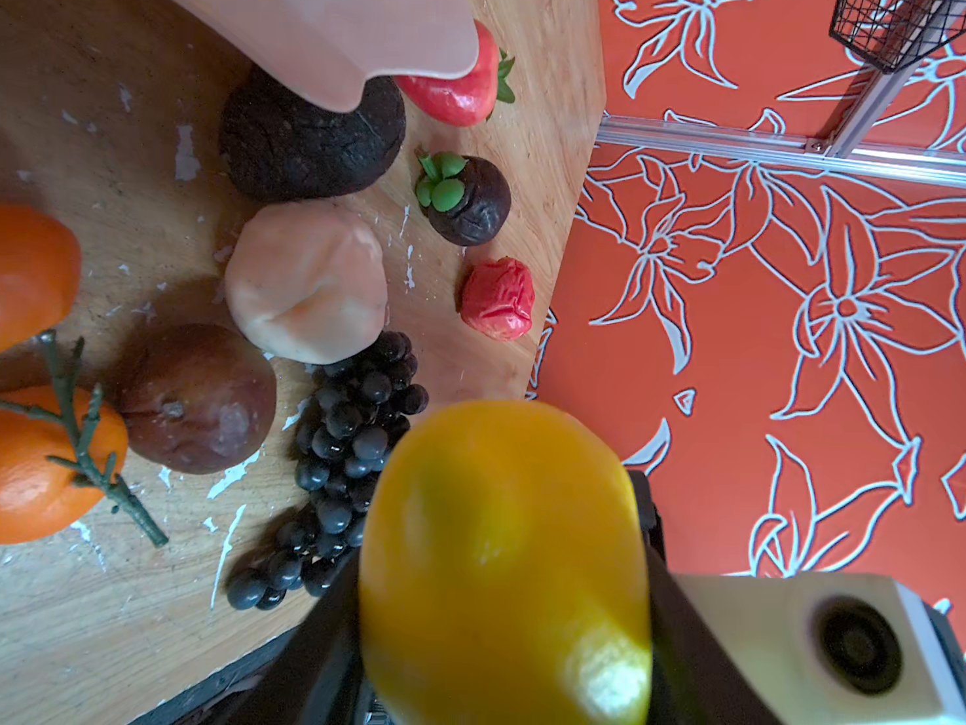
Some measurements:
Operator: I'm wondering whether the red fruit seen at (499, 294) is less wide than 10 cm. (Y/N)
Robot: Y
